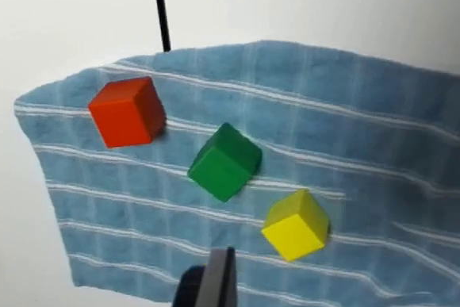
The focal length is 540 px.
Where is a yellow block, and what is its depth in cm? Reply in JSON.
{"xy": [294, 228], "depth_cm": 56.2}
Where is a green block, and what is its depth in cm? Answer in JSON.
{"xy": [228, 161], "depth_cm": 52.9}
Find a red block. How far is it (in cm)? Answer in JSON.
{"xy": [125, 107], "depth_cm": 51.6}
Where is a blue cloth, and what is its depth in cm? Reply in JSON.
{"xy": [411, 143], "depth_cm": 53.0}
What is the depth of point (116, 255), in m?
0.715
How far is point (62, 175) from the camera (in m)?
0.653
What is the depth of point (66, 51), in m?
0.557
